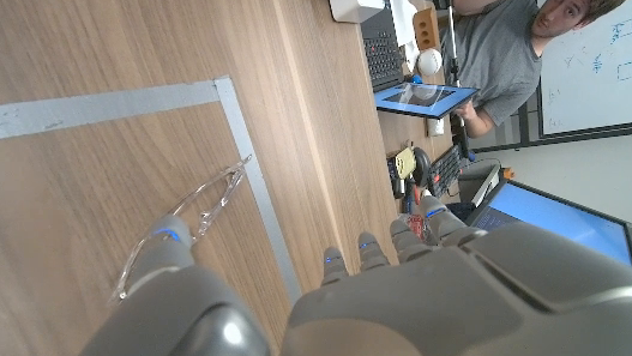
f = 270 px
Q1. checking depth order, pixel (609, 112) or pixel (281, 302) nearer the camera?
A1. Pixel (281, 302) is nearer the lens.

Q2. Find the distance between pixel (77, 168) and the camera.
A2. It's roughly 0.187 meters from the lens.

Q3. Pixel (176, 197) is how far from the camera?
A3. Pixel (176, 197) sits about 0.232 meters away.

Q4. Out of pixel (569, 113) and pixel (543, 166), which is closer in?
A4. Pixel (569, 113) is nearer the lens.

Q5. quick q: pixel (23, 309) under 0.081 meters from the cam? Yes or no?
A5. no

Q6. Taking depth into account, what's the distance between pixel (543, 166) and pixel (569, 113)?
A6. That's roughly 0.408 meters.

Q7. Not the pixel distance, the real one: how far is pixel (23, 309) from pixel (281, 302)?
A7. Around 0.210 meters.

